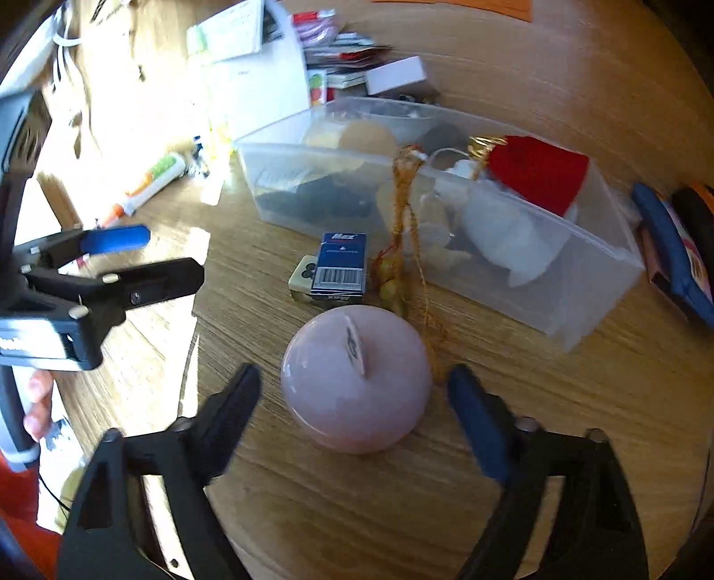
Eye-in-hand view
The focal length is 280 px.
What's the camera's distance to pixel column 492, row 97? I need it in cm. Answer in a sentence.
The camera is 24.6 centimeters from pixel column 492, row 97.

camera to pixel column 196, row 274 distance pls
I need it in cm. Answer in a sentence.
The camera is 11.5 centimeters from pixel column 196, row 274.

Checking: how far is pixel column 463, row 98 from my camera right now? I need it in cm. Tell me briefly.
Roughly 26.8 centimeters from the viewpoint.

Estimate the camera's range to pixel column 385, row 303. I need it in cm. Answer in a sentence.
That's 15.4 centimeters.

